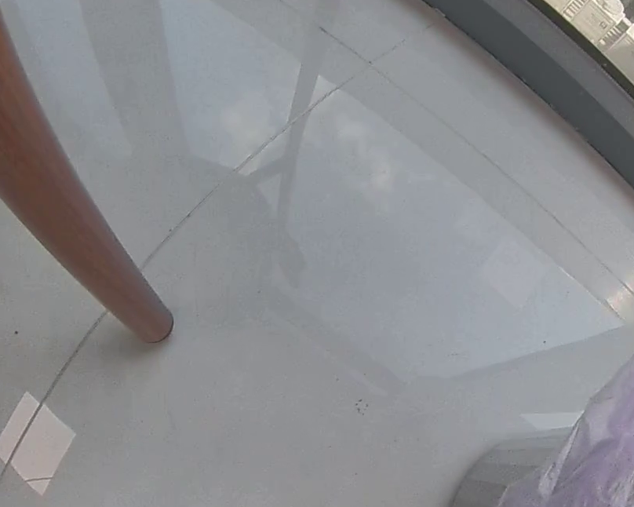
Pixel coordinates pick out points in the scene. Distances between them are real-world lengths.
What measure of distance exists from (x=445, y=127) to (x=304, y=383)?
27.7 centimetres

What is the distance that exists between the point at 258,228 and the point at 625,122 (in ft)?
1.371

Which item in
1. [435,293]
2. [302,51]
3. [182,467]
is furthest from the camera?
[302,51]

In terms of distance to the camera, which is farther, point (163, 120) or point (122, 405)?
point (163, 120)

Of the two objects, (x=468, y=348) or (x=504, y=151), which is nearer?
(x=468, y=348)

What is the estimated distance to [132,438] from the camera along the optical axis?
27.6 cm

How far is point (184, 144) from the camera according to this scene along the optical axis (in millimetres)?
361

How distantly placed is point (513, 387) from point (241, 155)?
304 millimetres

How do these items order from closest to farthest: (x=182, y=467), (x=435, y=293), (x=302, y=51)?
(x=182, y=467) < (x=435, y=293) < (x=302, y=51)

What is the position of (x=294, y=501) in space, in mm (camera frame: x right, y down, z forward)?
(-27, 170, 265)

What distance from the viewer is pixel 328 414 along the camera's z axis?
0.291 metres

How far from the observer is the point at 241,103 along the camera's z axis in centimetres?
38.1

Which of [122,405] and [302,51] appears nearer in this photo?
[122,405]

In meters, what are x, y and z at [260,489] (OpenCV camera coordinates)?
(-0.049, 0.159, 0.268)

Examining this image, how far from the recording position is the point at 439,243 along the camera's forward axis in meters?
0.350

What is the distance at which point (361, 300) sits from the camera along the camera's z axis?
325 millimetres

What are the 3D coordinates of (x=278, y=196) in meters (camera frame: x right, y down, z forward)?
(-0.031, -0.046, 0.352)

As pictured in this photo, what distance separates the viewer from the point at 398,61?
0.423 m

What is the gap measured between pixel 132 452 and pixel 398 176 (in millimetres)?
301

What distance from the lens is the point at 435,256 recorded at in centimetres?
34.6

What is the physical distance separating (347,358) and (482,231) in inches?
6.79

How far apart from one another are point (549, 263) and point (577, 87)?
0.219 metres

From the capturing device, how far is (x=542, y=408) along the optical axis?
0.993 ft
